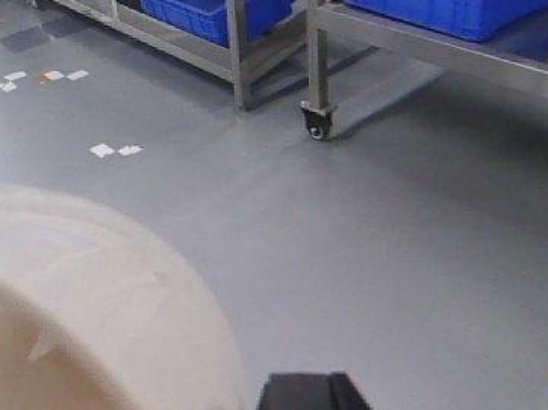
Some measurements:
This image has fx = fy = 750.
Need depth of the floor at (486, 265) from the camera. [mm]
1607 millimeters
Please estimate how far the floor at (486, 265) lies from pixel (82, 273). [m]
1.578 meters
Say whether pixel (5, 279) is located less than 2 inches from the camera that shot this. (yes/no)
No
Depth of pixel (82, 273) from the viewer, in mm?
108 millimeters
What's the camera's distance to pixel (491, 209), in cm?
176.6 centimeters
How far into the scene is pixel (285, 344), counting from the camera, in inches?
57.0 inches
